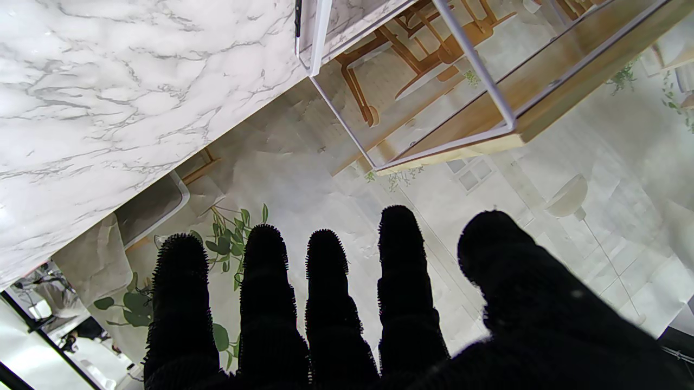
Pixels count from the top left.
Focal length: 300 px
Okay, pixel (56, 142) versus pixel (374, 89): which one's closer to the camera? -> Pixel (56, 142)
Tell me how far into the scene pixel (392, 197) sits, measured from the camera. -> 0.671 m
I want to know how far pixel (447, 39) is from the camera. -> 0.720 m
What distance is pixel (356, 249) from the camera at? -> 0.655 m
